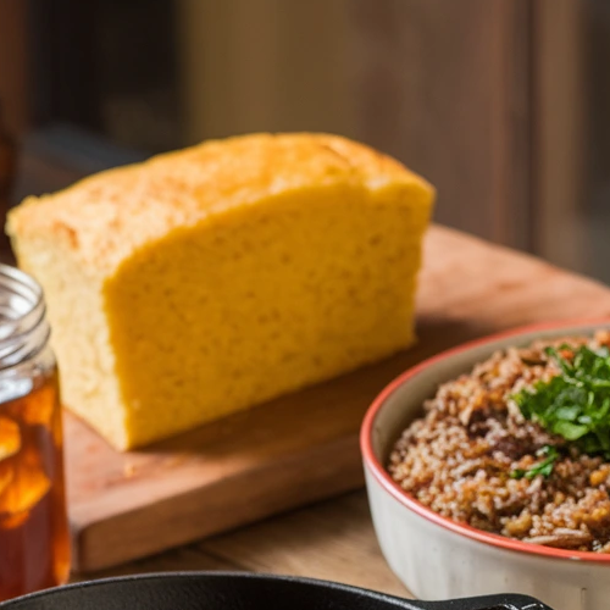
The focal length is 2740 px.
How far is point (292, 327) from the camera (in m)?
1.27
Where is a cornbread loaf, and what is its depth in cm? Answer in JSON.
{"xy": [222, 276], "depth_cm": 123.1}
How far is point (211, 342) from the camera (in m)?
1.23
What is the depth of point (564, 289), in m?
1.37
